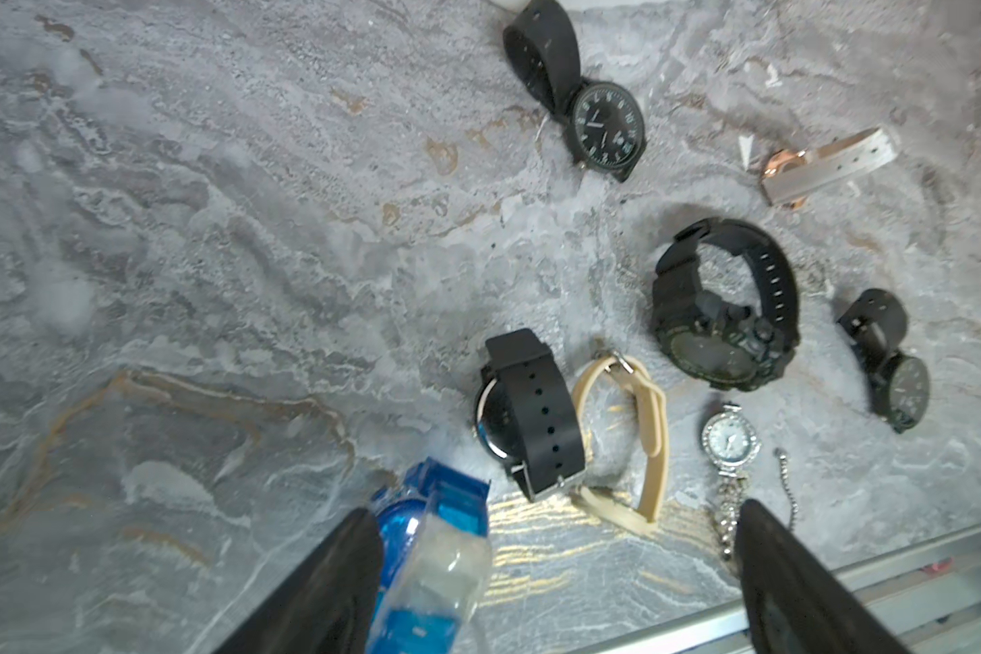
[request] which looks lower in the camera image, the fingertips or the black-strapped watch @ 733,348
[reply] the fingertips
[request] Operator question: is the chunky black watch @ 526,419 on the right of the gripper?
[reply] no
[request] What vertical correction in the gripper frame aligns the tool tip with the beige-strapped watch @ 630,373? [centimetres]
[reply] 4.1 down
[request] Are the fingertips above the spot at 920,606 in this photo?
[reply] yes
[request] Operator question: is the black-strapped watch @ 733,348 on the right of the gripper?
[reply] yes
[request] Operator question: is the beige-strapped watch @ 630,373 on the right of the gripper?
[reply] yes
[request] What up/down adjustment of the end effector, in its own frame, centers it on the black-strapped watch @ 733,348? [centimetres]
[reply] 2.5 down
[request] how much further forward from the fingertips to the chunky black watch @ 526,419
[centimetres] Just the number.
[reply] 5.1
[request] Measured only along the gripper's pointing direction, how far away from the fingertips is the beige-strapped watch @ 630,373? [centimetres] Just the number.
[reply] 9.5
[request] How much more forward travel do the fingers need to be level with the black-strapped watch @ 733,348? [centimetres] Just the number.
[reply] 9.1
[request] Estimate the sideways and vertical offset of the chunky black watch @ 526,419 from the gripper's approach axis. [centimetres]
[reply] 1.1 left, then 2.3 down
